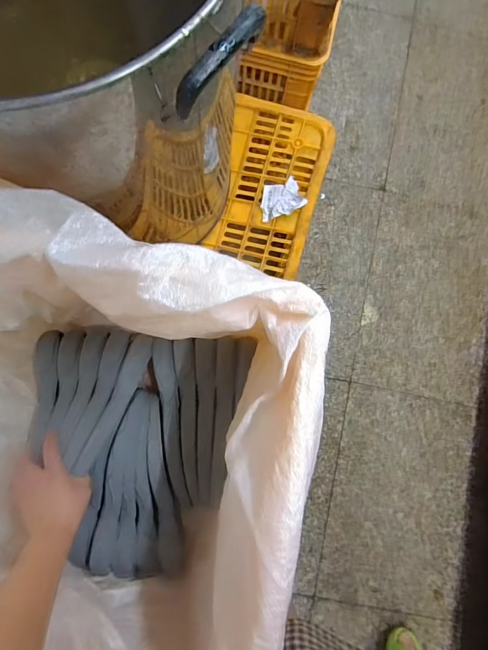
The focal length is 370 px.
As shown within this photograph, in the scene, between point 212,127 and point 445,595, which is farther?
point 445,595

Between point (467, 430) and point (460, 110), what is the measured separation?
3.483 feet

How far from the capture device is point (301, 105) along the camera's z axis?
91.3cm

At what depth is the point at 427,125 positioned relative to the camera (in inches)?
49.27

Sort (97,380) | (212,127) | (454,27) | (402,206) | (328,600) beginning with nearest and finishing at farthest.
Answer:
(212,127) → (97,380) → (328,600) → (402,206) → (454,27)

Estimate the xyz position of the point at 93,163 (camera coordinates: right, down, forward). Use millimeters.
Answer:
(-155, -167, 386)

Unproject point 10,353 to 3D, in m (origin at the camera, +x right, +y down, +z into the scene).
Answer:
(-0.388, 0.047, 0.621)

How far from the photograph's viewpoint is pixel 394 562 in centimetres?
108.9

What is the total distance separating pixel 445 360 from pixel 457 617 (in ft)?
2.41

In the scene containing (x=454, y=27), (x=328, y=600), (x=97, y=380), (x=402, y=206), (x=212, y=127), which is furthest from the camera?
(x=454, y=27)

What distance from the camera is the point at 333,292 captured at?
1.14m

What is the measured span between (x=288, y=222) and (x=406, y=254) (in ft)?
2.00

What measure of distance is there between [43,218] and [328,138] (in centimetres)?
63.5

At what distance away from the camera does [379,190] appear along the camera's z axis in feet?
3.92

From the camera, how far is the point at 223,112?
0.49 meters

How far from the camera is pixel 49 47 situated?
0.52m

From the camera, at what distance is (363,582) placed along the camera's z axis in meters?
1.08

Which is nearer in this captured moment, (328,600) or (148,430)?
(148,430)

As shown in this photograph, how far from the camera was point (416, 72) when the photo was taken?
1.28m

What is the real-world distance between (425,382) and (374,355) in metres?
0.17

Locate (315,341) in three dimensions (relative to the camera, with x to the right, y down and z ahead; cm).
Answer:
(5.9, 1.4, 30.9)

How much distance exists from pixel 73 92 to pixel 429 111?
4.552 feet
